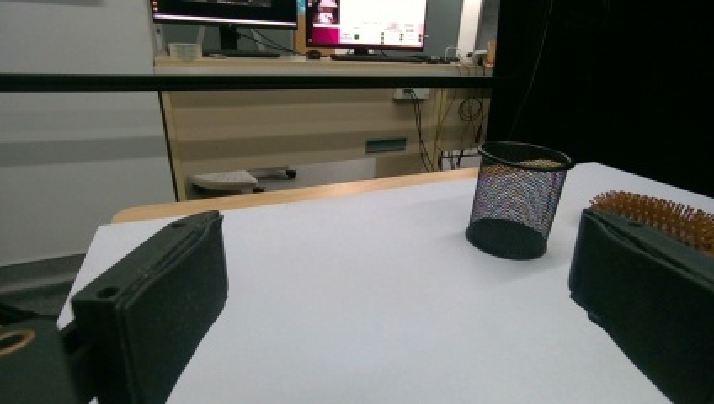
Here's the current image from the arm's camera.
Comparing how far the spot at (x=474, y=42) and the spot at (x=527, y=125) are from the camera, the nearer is the spot at (x=527, y=125).
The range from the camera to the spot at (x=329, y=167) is 2.56 meters.
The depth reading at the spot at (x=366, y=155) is 1.71 meters.
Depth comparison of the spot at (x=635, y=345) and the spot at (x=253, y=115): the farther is the spot at (x=253, y=115).
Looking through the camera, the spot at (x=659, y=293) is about 0.07 meters away.
